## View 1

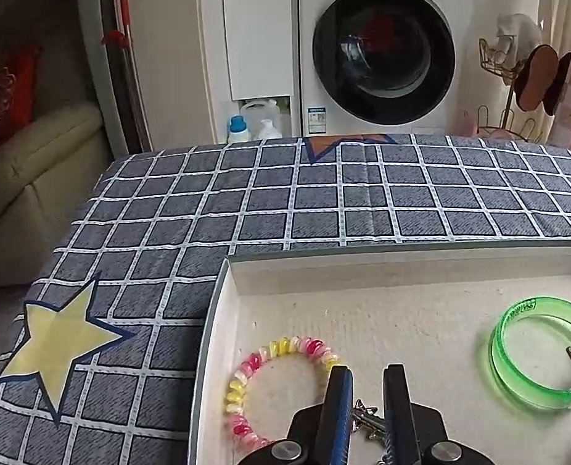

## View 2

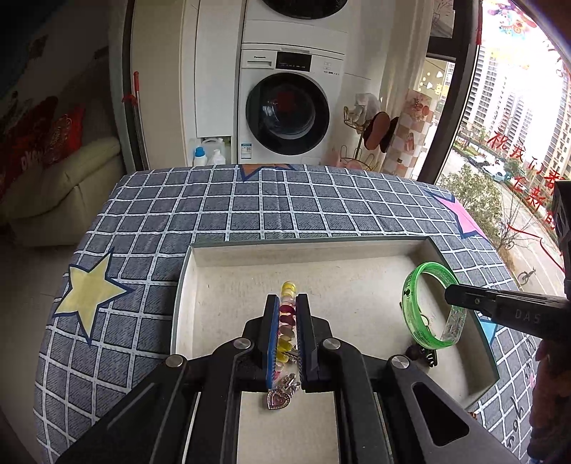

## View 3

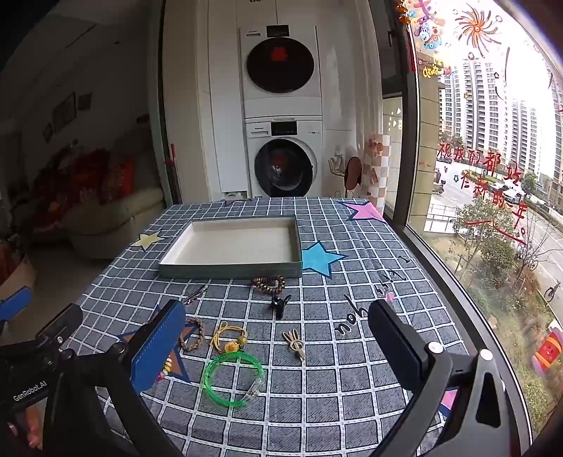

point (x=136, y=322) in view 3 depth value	30.3 centimetres
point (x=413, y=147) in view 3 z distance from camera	106.0 centimetres
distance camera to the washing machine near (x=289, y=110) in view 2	105.4 centimetres
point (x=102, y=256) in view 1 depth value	31.4 centimetres
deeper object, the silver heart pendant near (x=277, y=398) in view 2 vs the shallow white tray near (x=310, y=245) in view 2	The shallow white tray
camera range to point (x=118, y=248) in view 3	120.8 centimetres
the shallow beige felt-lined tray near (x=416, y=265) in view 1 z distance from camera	23.2 centimetres
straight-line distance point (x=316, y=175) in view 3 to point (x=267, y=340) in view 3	154.9 centimetres
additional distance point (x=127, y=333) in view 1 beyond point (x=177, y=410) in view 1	4.9 centimetres
